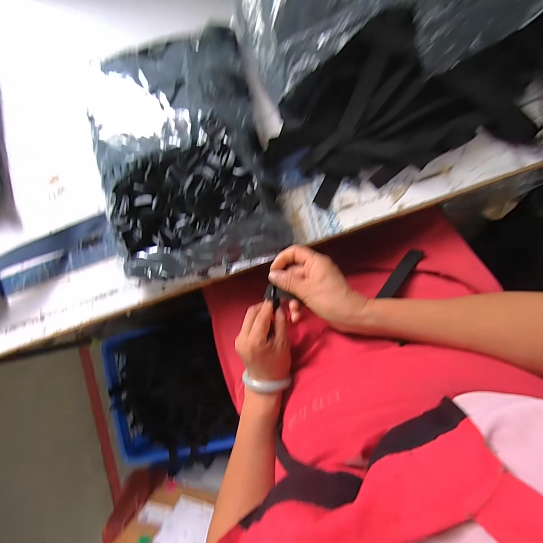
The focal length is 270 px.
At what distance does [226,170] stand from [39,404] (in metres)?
1.966

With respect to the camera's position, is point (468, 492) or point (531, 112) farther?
point (531, 112)

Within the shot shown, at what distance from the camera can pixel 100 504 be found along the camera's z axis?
1634 mm

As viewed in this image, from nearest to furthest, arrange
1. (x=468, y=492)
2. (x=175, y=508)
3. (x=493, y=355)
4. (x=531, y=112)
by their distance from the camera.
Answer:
(x=468, y=492)
(x=493, y=355)
(x=531, y=112)
(x=175, y=508)

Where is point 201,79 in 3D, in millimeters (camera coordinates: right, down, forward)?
(-101, -278, 396)

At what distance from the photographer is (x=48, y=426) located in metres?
1.612

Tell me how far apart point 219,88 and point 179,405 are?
823 mm

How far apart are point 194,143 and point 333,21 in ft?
0.763

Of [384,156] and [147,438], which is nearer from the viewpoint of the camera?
[384,156]

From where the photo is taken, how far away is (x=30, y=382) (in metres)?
1.518

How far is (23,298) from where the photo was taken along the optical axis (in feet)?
1.566

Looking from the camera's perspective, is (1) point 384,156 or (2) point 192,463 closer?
(1) point 384,156

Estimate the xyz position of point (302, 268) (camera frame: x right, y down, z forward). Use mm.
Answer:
(42, -4, 370)

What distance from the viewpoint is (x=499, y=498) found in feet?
0.498

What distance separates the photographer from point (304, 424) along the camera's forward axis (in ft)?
1.023

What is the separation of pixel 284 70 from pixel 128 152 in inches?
9.98

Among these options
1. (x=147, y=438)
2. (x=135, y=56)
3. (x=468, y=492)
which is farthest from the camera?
(x=147, y=438)

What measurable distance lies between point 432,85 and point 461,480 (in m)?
0.443

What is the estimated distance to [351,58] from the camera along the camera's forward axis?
1.219ft

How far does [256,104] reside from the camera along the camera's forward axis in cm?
43.6

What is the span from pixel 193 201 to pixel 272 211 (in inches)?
4.74

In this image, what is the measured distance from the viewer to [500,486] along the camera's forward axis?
154 millimetres

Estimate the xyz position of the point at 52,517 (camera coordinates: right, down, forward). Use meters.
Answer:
(-1.220, 1.374, 1.524)
